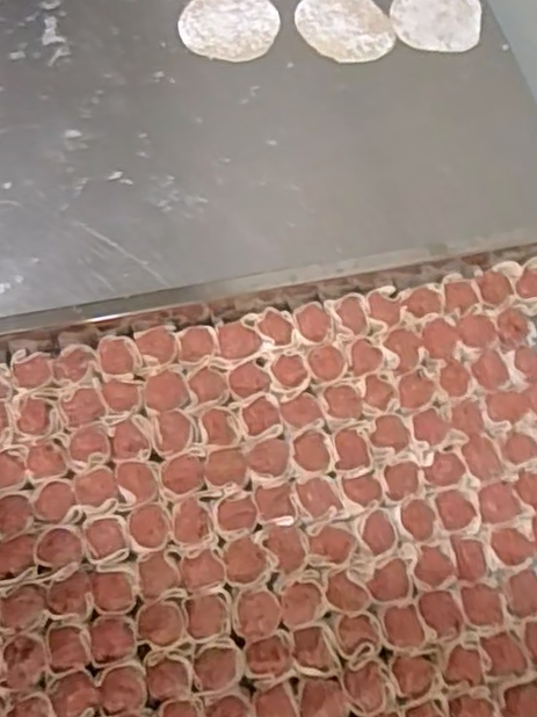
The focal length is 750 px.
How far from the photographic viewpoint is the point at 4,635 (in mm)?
460

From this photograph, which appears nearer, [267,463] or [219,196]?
[267,463]

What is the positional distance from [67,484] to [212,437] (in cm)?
10.2

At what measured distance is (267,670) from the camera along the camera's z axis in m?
0.483

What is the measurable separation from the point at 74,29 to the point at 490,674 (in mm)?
588

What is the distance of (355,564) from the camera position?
51.3 centimetres

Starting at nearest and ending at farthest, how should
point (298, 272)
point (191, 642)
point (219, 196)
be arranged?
point (191, 642), point (298, 272), point (219, 196)

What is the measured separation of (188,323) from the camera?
1.780 feet

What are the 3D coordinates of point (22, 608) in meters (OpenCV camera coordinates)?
(-0.154, 0.155, 0.466)

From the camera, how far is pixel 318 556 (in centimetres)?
51.2

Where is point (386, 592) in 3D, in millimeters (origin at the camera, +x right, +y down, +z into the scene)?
(73, 148, 511)

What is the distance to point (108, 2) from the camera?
0.637 meters

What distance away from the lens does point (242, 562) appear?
1.642 feet

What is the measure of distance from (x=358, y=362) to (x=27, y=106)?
1.139ft

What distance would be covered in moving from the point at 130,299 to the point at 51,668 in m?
0.240

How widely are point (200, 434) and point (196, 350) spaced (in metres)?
0.059

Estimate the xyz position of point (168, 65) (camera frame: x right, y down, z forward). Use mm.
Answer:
(-87, -258, 632)

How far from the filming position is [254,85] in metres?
0.638

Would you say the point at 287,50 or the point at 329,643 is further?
the point at 287,50

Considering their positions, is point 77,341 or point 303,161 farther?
point 303,161

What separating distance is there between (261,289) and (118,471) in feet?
0.533

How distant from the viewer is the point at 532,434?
0.557 metres

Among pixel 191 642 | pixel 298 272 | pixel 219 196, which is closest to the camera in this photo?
pixel 191 642
